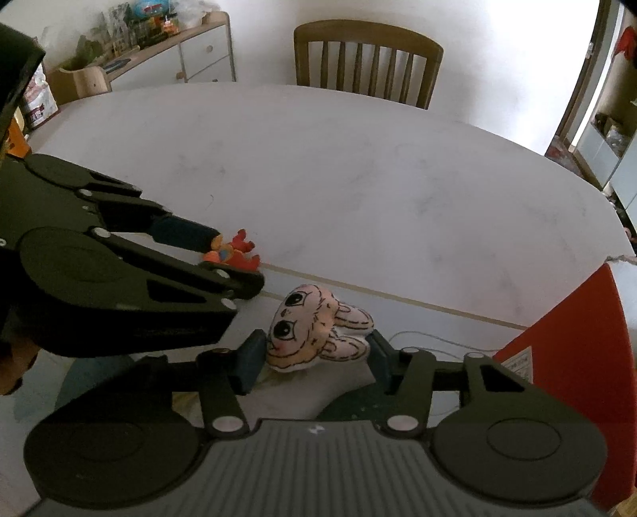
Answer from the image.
[INFO] front-most of point [473, 329], point [341, 54]: point [473, 329]
[INFO] closest to lens, point [266, 250] or point [146, 113]: point [266, 250]
[INFO] point [535, 275] camera depth: 8 in
[INFO] distance from point [535, 275] to point [146, 113]: 20 in
[INFO] true distance point [434, 260] to point [530, 264]: 4 in
[INFO] sensor-to-point [530, 264] distance: 8 in
